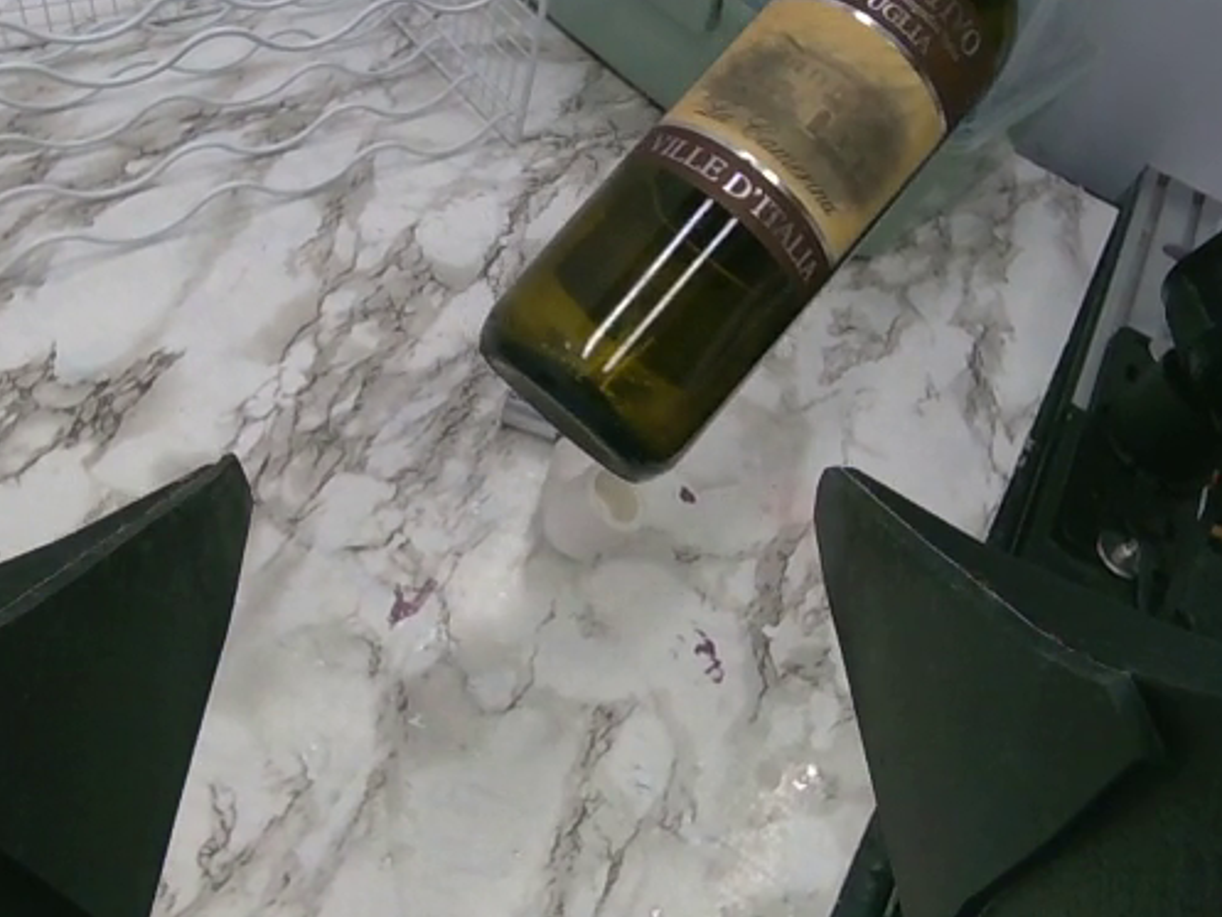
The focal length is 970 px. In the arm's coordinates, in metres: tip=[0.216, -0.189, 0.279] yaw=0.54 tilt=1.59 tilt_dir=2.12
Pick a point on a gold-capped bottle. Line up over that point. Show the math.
Gold-capped bottle: at (667, 288)
Spot straight below the gripper: (416, 896)
Error right in the image ≈ 0.045 m
Error up in the image ≈ 0.112 m
Image right, in the arm's axes = (cos(yaw), sin(yaw)) = (cos(0.54), sin(0.54)) = (0.858, 0.514)
Image up, in the arm's axes = (-sin(yaw), cos(yaw)) = (-0.514, 0.858)
Move = error right × image right + error up × image up = 0.045 × (0.858, 0.514) + 0.112 × (-0.514, 0.858) = (-0.019, 0.119) m
New position = tip + move = (0.216, -0.189) + (-0.019, 0.119) = (0.197, -0.070) m
Distance to move = √((-0.019)² + 0.119²) = 0.121 m
Lined up before the move (within 0.02 m)? 0.121 ≥ 0.02, so no
